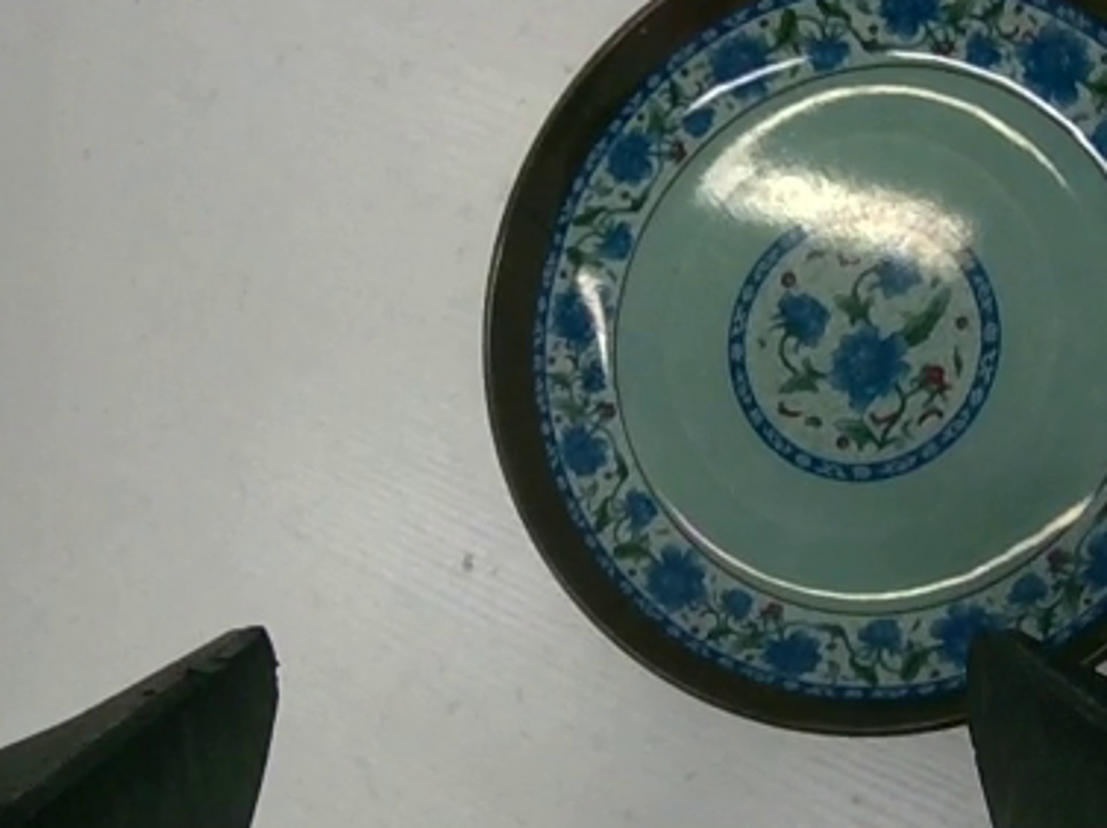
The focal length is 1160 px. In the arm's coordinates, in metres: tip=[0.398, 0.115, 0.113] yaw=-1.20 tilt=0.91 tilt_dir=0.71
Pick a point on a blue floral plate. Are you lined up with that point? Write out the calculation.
Blue floral plate: at (894, 315)
Spot straight below the gripper: (789, 596)
Gap right in the picture ≈ 0.020 m
Gap up in the picture ≈ 0.055 m
Picture right, in the arm's axes = (cos(yaw), sin(yaw)) = (cos(-1.20), sin(-1.20)) = (0.362, -0.932)
Picture up, in the arm's axes = (-sin(yaw), cos(yaw)) = (0.932, 0.362)
Move = gap right * picture right + gap up * picture up = 0.020 * (0.362, -0.932) + 0.055 * (0.932, 0.362) = (0.058, 0.001) m
Goal = tip + move = (0.398, 0.115) + (0.058, 0.001) = (0.456, 0.116) m
Length of the move = sqrt(0.058^2 + 0.001^2) = 0.058 m
Lined up (within 0.02 m)? 0.058 >= 0.02, so no
